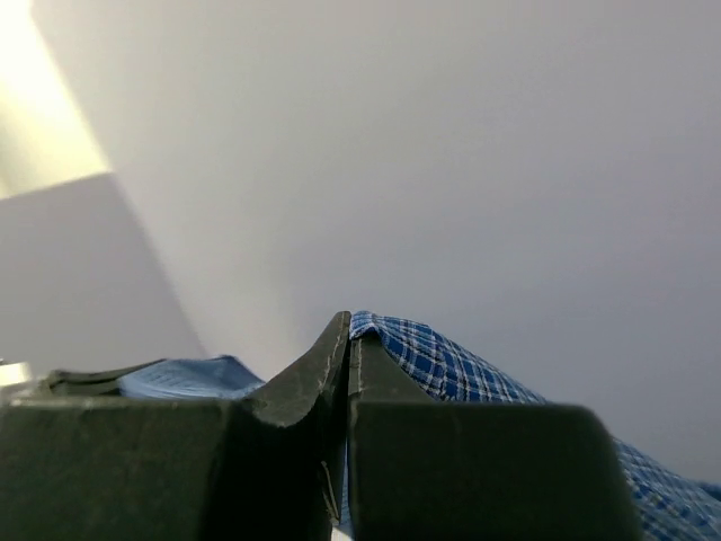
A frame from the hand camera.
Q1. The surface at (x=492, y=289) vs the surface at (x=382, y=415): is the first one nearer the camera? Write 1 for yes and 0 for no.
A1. 0

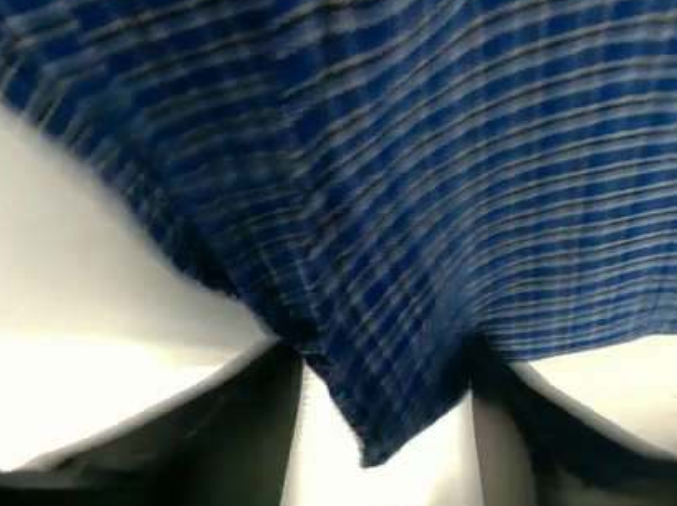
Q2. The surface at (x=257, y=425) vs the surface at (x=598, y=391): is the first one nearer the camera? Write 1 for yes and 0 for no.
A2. 1

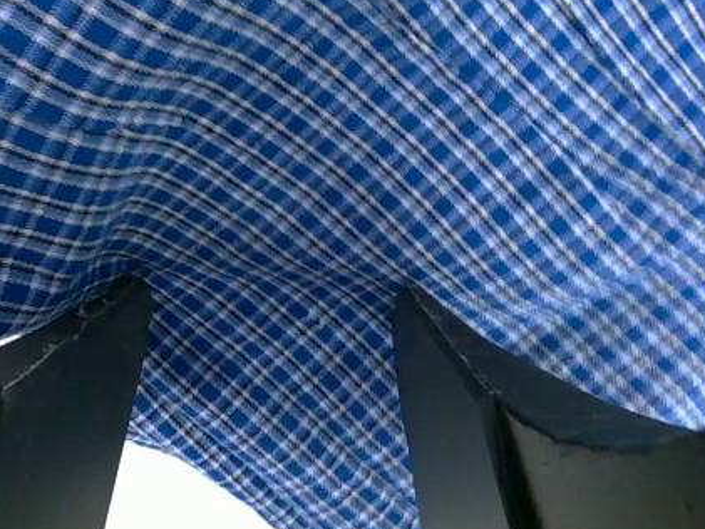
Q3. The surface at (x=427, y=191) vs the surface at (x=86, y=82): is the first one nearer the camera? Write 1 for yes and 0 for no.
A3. 0

